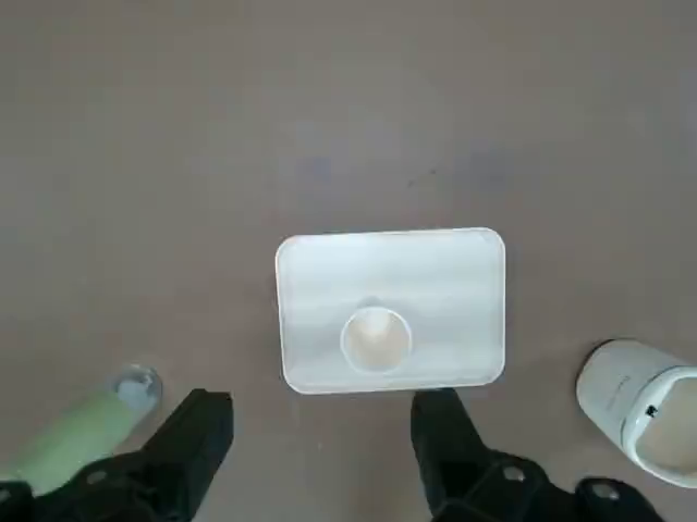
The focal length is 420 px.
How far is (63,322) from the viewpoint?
0.580 metres

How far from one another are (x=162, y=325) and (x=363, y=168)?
349 mm

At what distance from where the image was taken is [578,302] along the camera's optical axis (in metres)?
0.576

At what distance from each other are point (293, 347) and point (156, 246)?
0.231 meters

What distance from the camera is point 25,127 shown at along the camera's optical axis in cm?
54.5

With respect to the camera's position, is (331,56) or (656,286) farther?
(656,286)

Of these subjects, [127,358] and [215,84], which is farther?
[127,358]

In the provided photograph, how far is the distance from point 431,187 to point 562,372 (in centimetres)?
31.9

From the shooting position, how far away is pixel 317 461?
1.989 ft

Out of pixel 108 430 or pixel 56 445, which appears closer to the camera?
pixel 56 445

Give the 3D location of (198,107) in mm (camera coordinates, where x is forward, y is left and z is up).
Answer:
(542, 198, 205)

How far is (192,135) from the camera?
0.547m

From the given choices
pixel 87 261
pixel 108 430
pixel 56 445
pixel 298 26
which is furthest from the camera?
pixel 87 261

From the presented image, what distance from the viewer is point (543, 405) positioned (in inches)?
23.45

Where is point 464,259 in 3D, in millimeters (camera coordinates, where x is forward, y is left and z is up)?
(564, -151, 8)

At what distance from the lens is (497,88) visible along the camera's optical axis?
539 mm

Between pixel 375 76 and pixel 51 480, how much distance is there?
0.569m

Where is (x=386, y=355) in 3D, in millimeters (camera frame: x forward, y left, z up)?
(581, -47, -124)

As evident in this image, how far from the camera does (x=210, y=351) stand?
58.5 cm

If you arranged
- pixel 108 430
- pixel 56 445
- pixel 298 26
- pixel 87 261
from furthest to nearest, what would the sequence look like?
1. pixel 87 261
2. pixel 298 26
3. pixel 108 430
4. pixel 56 445

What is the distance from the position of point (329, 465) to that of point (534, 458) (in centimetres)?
29.8

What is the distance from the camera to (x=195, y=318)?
1.898ft

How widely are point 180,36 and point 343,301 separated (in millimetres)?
401
